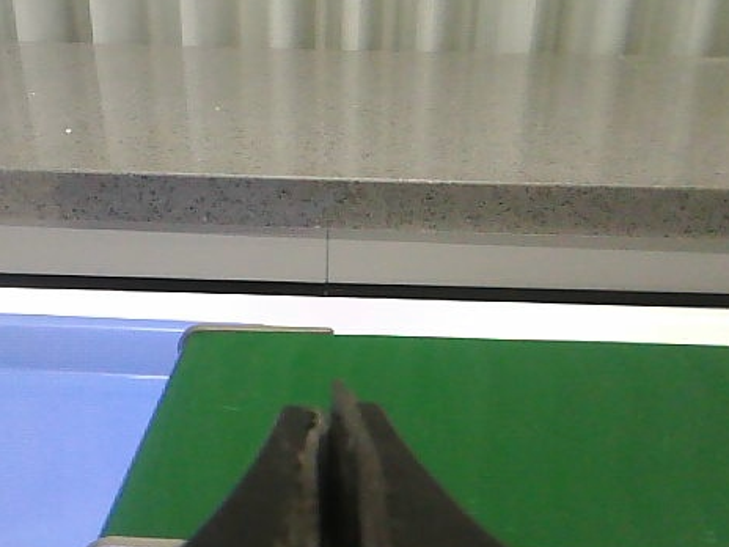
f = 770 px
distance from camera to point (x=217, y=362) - 14.6 inches
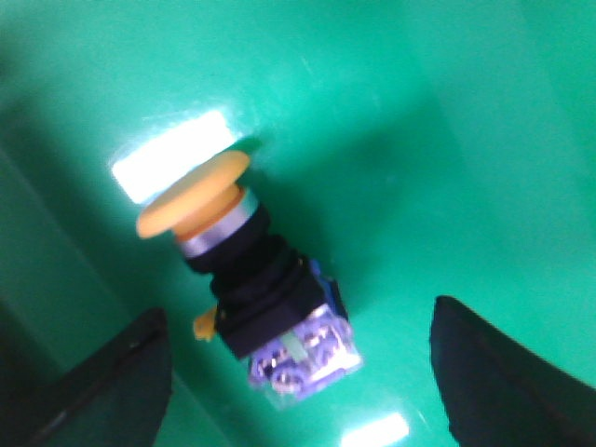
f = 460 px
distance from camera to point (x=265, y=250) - 5.5 inches
